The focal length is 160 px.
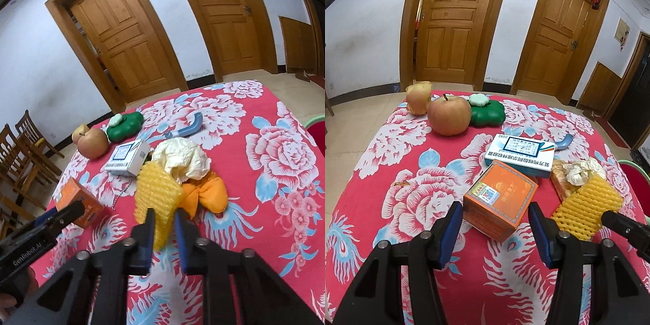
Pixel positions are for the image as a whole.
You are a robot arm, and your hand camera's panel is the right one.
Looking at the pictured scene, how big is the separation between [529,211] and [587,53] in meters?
2.367

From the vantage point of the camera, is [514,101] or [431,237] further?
[514,101]

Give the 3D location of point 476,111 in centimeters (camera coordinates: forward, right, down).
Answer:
(26.8, -2.0, -9.1)

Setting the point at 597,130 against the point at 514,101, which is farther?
the point at 597,130

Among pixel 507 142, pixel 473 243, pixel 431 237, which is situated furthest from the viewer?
pixel 507 142

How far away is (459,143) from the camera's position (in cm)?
24.1

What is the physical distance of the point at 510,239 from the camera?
0.153 m

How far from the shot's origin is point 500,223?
10.2 cm

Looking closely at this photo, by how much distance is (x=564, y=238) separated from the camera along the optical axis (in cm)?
6.9

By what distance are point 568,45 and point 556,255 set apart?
2.465m

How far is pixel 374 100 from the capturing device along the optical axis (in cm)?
132.6

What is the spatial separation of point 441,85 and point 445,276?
6.456 feet

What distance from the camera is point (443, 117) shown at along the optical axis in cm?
21.1

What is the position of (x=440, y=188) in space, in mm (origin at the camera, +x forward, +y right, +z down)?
(182, -57, 32)

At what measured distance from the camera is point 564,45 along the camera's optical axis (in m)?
1.484

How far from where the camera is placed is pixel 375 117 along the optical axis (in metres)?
1.117

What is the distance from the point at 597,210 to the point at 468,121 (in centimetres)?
22.0

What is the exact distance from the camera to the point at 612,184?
238mm

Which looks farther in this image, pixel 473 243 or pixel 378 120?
pixel 378 120

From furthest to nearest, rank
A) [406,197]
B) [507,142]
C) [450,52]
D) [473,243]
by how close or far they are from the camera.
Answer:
1. [450,52]
2. [507,142]
3. [406,197]
4. [473,243]

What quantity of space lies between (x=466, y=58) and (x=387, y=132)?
5.819 feet

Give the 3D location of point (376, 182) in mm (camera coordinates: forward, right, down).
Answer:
(167, -150, 26)

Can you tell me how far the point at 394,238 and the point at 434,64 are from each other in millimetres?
2043
